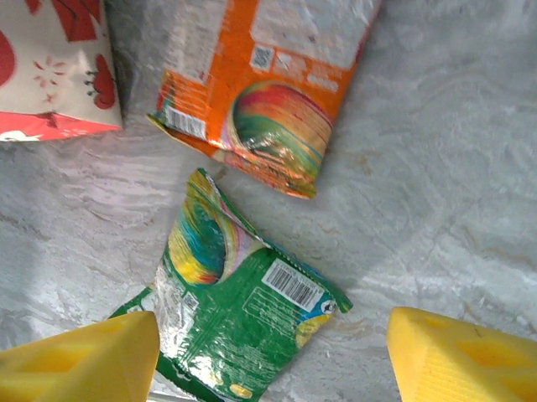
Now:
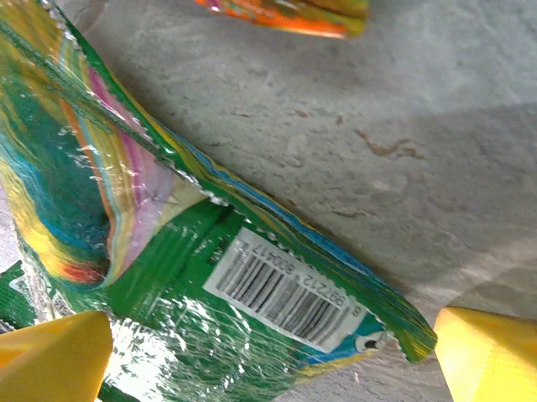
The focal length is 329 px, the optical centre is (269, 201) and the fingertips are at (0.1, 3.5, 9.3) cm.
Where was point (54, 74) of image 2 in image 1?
[209, 201]
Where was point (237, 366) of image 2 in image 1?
[269, 329]
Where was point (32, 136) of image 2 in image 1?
[201, 223]
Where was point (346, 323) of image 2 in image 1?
[316, 296]
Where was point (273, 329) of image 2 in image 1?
[288, 299]
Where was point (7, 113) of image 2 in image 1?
[191, 215]
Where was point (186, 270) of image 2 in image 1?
[254, 274]
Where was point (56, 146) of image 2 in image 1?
[210, 227]
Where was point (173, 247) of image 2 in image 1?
[250, 265]
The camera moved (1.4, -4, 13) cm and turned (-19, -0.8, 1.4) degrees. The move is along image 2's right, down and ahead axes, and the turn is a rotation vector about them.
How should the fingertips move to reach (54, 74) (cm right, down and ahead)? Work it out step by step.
Match in image 1: (209, 201)
Lens distortion: small
Corrected for the turn = (209, 201) rotated by (19, 0.8, -1.4) degrees = (209, 89)
Shift in x = 209 − 54 = 155 px
Pixels from centre = 209 − 269 = -60 px
Depth = (focal length × move right − pixels from centre × move ahead) ÷ shift = (329 × 1.4 − (-60) × 13) ÷ 155 = (460.6 − (-780)) ÷ 155 = 1240.6 ÷ 155 = 8.0 cm
Right of the camera = (x − centre x) × depth ÷ focal length = (54 − 269) × 8.0 ÷ 329 = -5.2 cm
Down from the camera = (y − centre y) × depth ÷ focal length = (74 − 201) × 8.0 ÷ 329 = -3.1 cm
From the fingertips = (right, down, depth) − fingertips = (-5.2, -3.1, 8.0) − (0.1, 3.5, 9.3) = (-5.3, -6.6, -1.3) cm
Between the fingers? no
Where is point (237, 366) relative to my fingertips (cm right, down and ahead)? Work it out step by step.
Match in image 1: (269, 329)
Lens distortion: small
Corrected for the turn = (269, 329) rotated by (19, 0.8, -1.4) degrees = (275, 214)
Shift in y = 214 − 366 = -152 px
Pixels from centre = 214 − 201 = 13 px
Depth = (focal length × move down − pixels from centre × move ahead) ÷ shift = (329 × (-4) − 13 × 13) ÷ (-152) = (-1316 − 169) ÷ (-152) = -1485 ÷ (-152) = 9.8 cm
Right of the camera = (x − centre x) × depth ÷ focal length = (237 − 269) × 9.8 ÷ 329 = -1.0 cm
Down from the camera = (y − centre y) × depth ÷ focal length = (366 − 201) × 9.8 ÷ 329 = 4.9 cm
From the fingertips = (right, down, depth) − fingertips = (-1.0, 4.9, 9.8) − (0.1, 3.5, 9.3) = (-1.1, 1.4, 0.5) cm
Between the fingers? maybe
